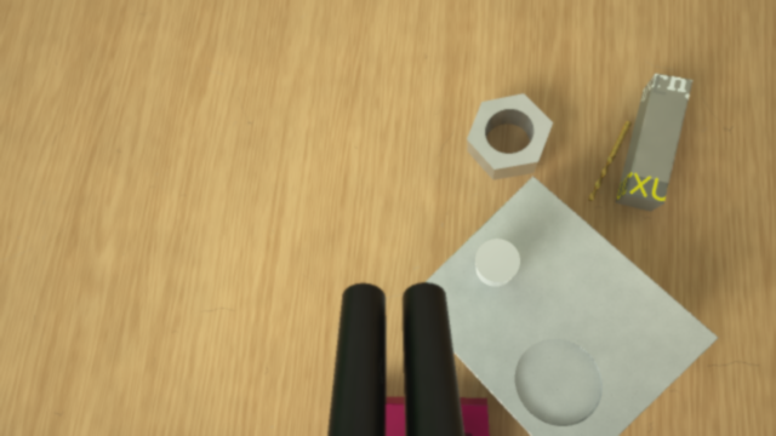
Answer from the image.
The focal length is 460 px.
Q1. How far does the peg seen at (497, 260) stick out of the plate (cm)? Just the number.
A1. 3.0

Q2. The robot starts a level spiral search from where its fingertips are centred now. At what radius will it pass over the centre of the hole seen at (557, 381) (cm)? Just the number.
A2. 6.0

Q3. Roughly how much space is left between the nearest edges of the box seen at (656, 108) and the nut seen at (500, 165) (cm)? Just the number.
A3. 4.2

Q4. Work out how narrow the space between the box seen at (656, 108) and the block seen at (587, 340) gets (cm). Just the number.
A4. 2.9

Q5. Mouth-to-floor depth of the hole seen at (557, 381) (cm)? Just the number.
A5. 0.3

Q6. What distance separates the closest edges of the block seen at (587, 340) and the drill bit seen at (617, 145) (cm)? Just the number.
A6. 2.1

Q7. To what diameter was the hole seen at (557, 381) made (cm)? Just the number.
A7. 3.5

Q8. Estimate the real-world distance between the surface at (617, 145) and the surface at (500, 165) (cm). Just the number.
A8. 6.6

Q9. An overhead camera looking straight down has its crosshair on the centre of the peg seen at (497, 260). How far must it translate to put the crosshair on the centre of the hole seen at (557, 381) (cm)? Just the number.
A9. 5.4

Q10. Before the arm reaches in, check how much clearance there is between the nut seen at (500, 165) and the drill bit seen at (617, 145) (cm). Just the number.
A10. 3.1

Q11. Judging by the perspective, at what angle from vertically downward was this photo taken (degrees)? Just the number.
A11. 16

